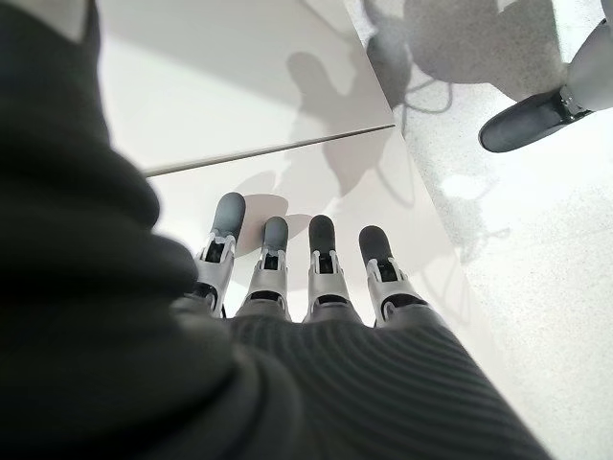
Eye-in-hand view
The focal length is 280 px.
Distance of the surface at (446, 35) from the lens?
About 43.7 cm.

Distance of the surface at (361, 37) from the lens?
About 49.7 cm.

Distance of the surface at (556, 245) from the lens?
About 44.8 cm.

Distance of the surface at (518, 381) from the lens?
About 53.6 cm.

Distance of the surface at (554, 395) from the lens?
About 50.9 cm.

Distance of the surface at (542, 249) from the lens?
About 45.8 cm.

